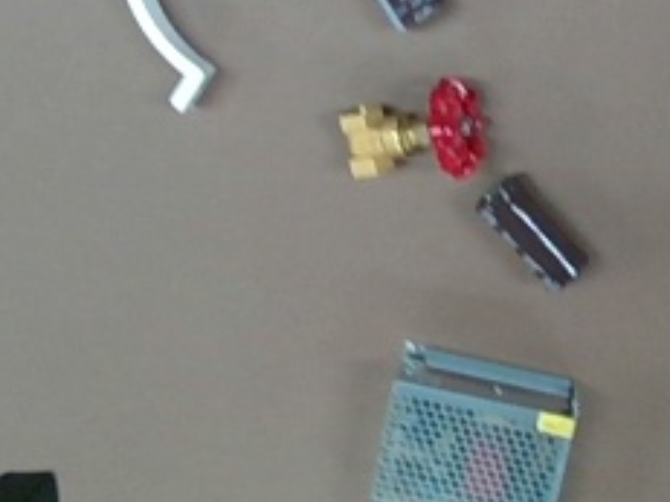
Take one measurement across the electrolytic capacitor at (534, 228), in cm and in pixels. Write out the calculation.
Real size ~ 6.9 cm
Edge pixels: (492, 183), (581, 278)
Size in pixels = sqrt((581 - 492)**2 + (278 - 183)**2) = 130 px
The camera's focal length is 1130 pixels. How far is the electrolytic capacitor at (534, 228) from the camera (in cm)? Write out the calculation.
Distance = focal length * real size / size in pixels = 1130 * 6.9 / 130 = 60.0 cm
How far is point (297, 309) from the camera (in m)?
0.637
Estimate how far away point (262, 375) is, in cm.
64.6
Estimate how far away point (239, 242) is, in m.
0.631
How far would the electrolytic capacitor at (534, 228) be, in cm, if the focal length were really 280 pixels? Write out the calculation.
Distance = focal length * real size / size in pixels = 280 * 6.9 / 130 = 14.9 cm
